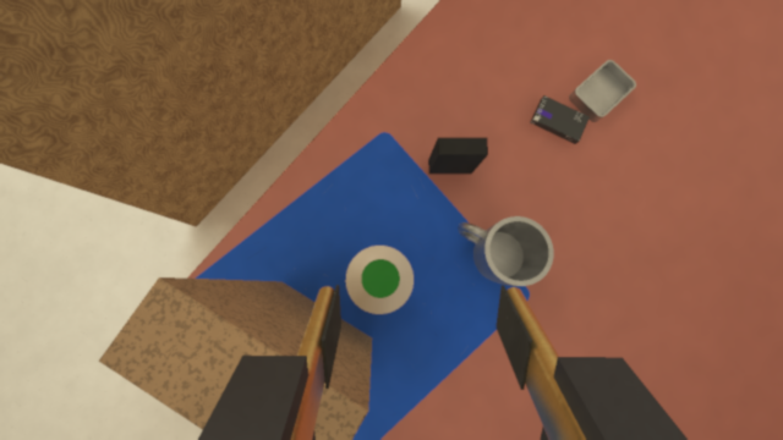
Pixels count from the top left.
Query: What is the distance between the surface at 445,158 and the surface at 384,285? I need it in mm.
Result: 167
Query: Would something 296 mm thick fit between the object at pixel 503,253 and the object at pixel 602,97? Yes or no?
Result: No
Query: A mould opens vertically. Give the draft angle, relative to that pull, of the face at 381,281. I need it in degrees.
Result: 90
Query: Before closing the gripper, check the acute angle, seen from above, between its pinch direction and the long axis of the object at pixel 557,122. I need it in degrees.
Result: 26
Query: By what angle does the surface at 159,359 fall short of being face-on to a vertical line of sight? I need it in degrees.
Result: 0
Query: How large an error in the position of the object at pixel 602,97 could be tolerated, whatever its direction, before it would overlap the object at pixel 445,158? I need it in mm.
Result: 154
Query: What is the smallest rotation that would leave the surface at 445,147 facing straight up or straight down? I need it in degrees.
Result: 1
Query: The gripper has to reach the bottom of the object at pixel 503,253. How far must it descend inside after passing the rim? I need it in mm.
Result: 56
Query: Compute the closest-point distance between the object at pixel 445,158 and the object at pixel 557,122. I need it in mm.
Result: 91
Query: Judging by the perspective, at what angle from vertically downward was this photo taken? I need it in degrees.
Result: 10
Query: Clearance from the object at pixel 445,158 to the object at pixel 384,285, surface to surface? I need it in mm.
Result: 109
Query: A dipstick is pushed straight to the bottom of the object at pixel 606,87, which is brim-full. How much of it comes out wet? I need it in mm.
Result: 13
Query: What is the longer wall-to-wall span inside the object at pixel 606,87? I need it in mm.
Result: 65
